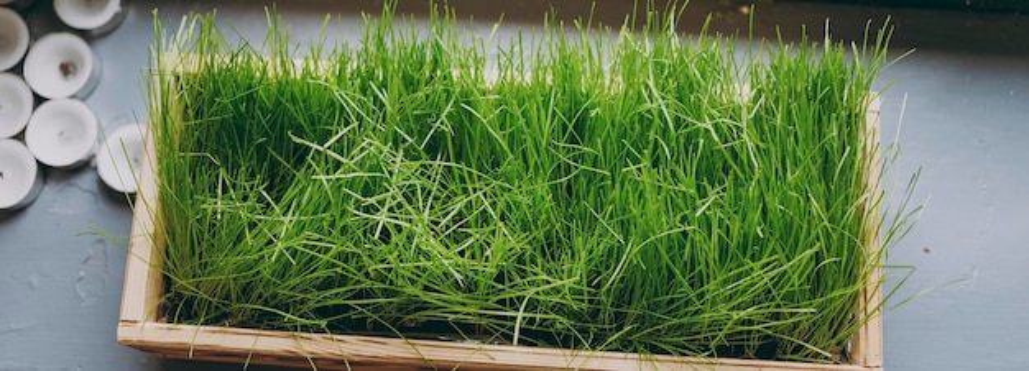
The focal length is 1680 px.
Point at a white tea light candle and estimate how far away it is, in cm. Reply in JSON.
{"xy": [61, 66], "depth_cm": 88.3}
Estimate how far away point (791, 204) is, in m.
0.760
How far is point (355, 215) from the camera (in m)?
0.769
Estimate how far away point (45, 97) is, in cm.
87.6
